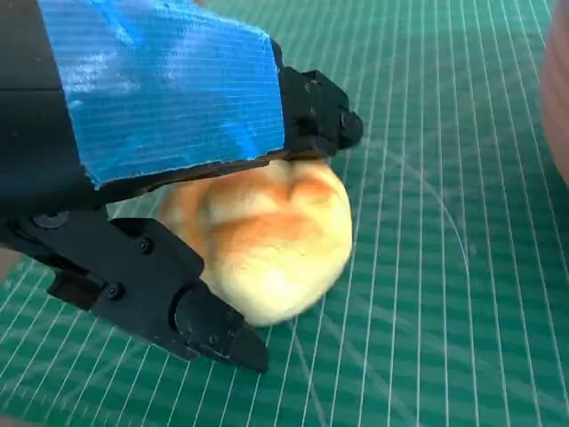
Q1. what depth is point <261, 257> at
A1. 0.115 m

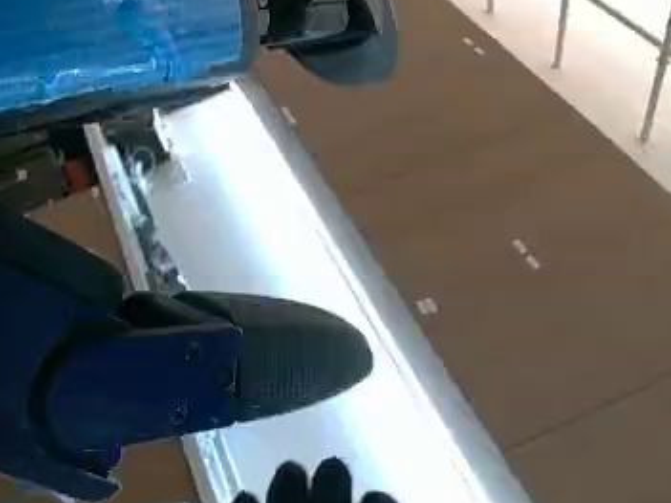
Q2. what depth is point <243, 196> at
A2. 2.720 m

